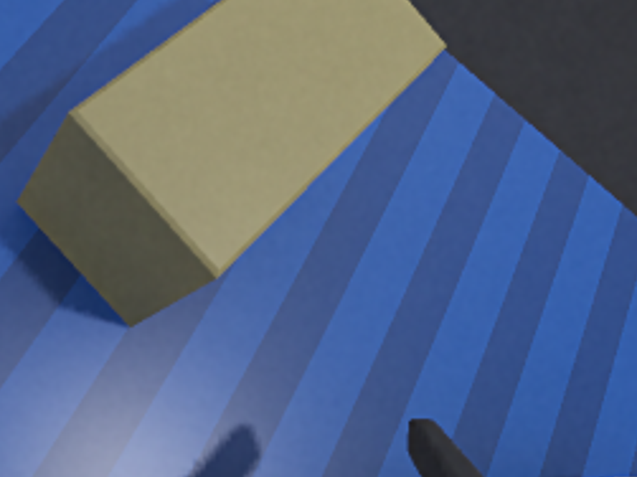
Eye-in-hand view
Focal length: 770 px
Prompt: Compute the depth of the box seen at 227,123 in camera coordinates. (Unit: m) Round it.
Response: The distance from the camera to the box seen at 227,123 is 0.12 m.

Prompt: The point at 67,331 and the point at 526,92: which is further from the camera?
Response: Of the point at 67,331 and the point at 526,92, the one farther from the camera is the point at 526,92.

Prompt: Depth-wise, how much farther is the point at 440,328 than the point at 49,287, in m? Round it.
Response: The depth offset of the point at 440,328 relative to the point at 49,287 is 0.05 m.

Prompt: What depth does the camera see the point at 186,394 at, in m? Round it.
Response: In this image, the depth of the point at 186,394 is roughly 0.15 m.

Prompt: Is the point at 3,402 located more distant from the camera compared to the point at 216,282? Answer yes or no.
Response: No

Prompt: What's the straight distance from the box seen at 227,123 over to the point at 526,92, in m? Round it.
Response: A string stretched from the box seen at 227,123 to the point at 526,92 would measure 1.43 m.

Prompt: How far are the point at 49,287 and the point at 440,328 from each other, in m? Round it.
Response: The point at 49,287 and the point at 440,328 sit about 0.09 m from each other.

